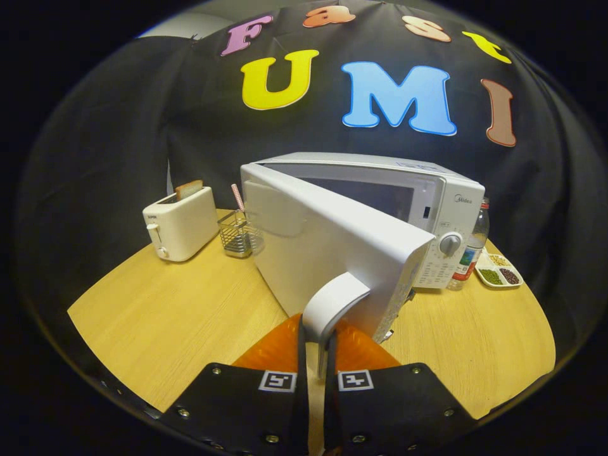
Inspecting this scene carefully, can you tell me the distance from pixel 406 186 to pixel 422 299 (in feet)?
0.782

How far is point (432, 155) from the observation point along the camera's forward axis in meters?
0.500

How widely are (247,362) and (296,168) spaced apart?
1.022ft

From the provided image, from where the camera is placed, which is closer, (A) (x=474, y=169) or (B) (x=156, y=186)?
(A) (x=474, y=169)

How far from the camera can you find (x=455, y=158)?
1.542 feet

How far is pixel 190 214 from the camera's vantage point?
1.625 ft

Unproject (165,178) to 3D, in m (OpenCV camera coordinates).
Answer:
(-0.706, -0.291, 0.857)

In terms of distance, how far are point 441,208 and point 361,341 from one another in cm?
25.9

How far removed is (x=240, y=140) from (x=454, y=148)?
73.5cm

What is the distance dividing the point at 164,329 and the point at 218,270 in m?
0.211

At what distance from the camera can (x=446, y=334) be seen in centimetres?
23.6

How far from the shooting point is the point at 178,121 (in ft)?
2.381

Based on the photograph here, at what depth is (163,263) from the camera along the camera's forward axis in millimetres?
471

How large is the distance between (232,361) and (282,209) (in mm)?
256

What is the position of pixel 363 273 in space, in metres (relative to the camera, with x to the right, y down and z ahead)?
(0.034, 0.030, 0.113)

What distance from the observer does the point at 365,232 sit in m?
0.108

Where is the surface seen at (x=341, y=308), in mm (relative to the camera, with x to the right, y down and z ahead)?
(20, 51, 105)

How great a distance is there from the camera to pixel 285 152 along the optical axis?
2.216 ft

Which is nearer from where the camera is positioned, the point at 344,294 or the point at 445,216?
the point at 344,294

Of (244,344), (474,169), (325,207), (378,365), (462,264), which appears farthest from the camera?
(474,169)

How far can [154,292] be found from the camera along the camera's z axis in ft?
1.180

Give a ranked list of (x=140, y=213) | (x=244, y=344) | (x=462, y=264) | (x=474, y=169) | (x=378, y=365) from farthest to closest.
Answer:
(x=140, y=213) → (x=474, y=169) → (x=462, y=264) → (x=244, y=344) → (x=378, y=365)
